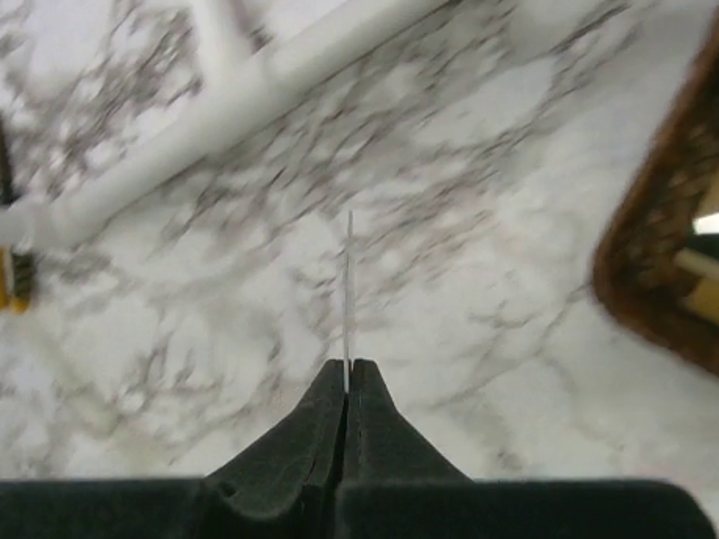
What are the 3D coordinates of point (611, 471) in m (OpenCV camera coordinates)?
(0.115, 0.092, 0.272)

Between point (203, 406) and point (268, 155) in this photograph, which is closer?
point (268, 155)

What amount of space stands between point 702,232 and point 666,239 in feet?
0.04

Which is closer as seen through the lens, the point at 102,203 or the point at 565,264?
the point at 565,264

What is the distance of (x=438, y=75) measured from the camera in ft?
0.98

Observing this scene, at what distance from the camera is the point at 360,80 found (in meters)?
0.32

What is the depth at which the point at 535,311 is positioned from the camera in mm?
285

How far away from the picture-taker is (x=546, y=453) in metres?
0.29

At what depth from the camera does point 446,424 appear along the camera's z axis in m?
0.32

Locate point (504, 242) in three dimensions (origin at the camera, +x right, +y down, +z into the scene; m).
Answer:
(0.069, -0.012, 0.290)

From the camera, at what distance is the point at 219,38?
340mm

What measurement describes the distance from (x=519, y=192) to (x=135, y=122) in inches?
10.62

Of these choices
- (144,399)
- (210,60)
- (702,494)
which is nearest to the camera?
(702,494)

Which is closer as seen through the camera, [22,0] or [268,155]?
[268,155]

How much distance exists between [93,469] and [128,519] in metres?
0.52

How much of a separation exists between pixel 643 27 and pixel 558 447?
0.19 m

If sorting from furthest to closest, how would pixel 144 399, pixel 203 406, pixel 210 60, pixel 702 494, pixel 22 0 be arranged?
pixel 22 0, pixel 144 399, pixel 203 406, pixel 210 60, pixel 702 494

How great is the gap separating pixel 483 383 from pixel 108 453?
1.056 feet

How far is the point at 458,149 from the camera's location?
29.8 centimetres

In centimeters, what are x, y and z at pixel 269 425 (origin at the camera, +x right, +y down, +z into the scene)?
(-5.6, 9.8, 38.2)

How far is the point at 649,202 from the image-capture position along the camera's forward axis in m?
0.25

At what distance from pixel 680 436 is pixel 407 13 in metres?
0.23

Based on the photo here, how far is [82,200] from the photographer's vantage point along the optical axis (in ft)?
1.37
